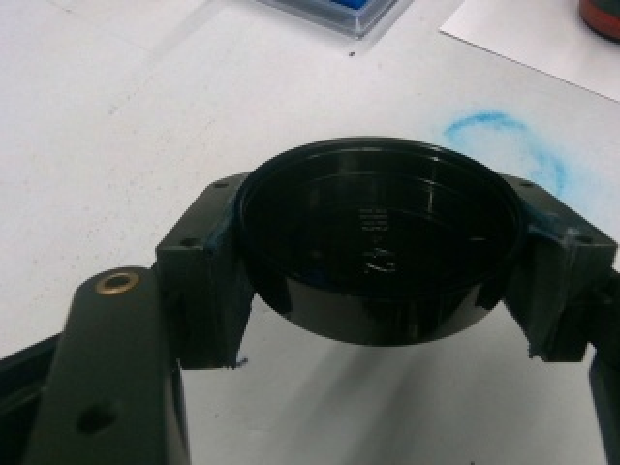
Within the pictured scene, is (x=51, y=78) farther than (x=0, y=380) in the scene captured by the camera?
Yes

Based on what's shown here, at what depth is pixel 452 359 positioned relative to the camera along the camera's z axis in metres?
0.12

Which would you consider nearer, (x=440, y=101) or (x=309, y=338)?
(x=309, y=338)

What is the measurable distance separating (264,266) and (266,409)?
6.9 cm

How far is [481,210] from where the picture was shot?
9.1 cm

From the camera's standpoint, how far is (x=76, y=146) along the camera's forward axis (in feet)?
0.63

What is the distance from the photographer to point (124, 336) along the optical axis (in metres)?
0.06

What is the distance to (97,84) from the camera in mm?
208

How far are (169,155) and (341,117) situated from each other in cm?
7.3

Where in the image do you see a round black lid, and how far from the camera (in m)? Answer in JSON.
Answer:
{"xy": [378, 237], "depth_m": 0.097}

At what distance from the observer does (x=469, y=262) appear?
0.287 feet

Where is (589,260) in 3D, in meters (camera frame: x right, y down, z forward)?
(0.049, 0.005, 0.069)

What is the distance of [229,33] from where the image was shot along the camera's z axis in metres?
0.21

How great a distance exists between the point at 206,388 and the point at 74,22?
21.2 centimetres

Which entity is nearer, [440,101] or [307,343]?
[307,343]

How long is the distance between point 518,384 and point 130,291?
0.344 ft

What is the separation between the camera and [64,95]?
0.684ft

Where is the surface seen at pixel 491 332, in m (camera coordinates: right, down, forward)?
(0.055, 0.030, 0.123)
